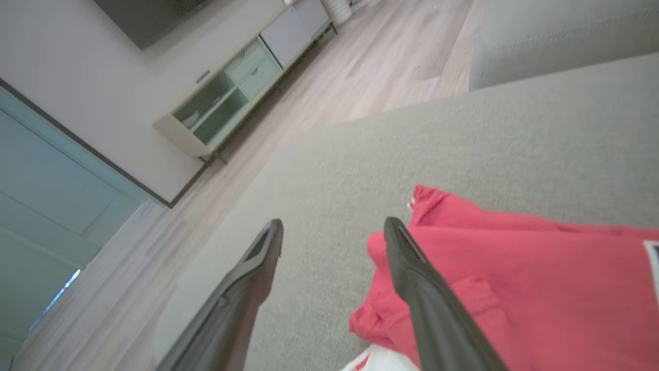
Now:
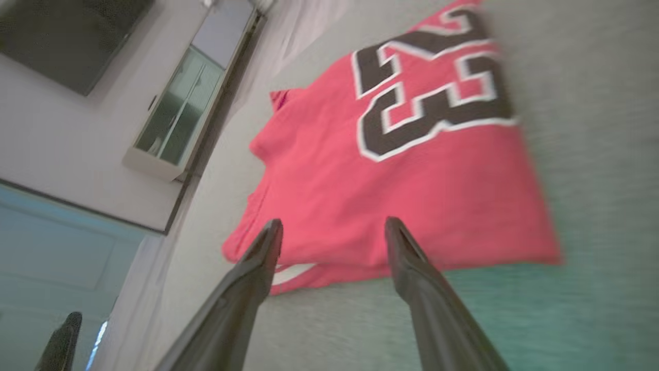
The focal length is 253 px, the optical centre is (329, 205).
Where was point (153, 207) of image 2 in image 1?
[168, 177]
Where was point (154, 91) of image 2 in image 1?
[208, 66]
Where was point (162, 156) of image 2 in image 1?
[196, 132]
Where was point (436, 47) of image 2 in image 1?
out of view
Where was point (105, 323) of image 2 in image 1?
[78, 270]
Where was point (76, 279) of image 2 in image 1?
[67, 220]
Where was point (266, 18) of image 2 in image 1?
[337, 32]
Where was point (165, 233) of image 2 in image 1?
[170, 205]
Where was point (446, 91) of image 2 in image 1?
out of view
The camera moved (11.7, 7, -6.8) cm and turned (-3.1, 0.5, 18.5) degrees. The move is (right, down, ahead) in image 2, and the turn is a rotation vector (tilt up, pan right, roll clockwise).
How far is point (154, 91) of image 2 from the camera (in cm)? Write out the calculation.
Match in image 1: (208, 66)
Lens distortion: small
Without the rotation = (208, 66) rotated by (3.1, -0.5, -18.5) degrees = (161, 95)
Parallax in x = 161 - 154 = 7 px, too small to triangulate
Depth ~ 212.3 cm
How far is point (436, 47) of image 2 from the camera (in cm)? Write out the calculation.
Match in image 1: out of view, so can't triangulate
Depth ~ 13.2 cm
